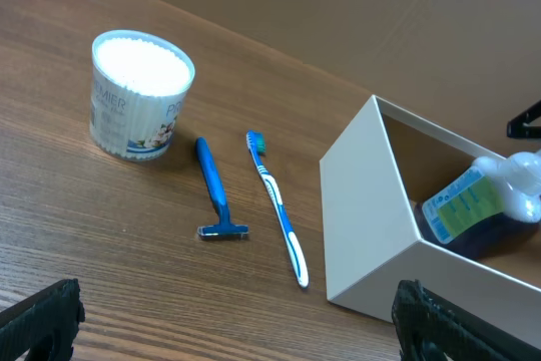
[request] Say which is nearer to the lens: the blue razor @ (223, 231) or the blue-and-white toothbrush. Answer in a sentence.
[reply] In this photo, of the blue razor @ (223, 231) and the blue-and-white toothbrush, the one closer to the camera is the blue razor.
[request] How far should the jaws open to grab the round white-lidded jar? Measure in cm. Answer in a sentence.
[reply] In reality, the round white-lidded jar is 7.1 cm wide.
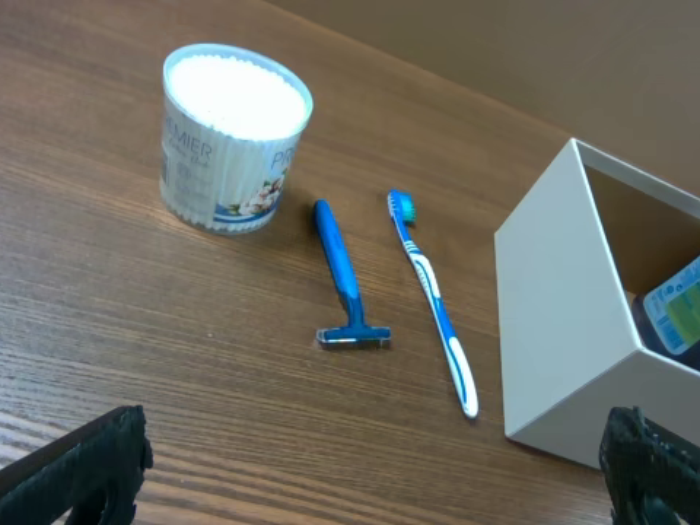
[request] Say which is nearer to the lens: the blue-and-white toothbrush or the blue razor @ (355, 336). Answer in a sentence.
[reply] In this photo, of the blue-and-white toothbrush and the blue razor @ (355, 336), the one closer to the camera is the blue razor.
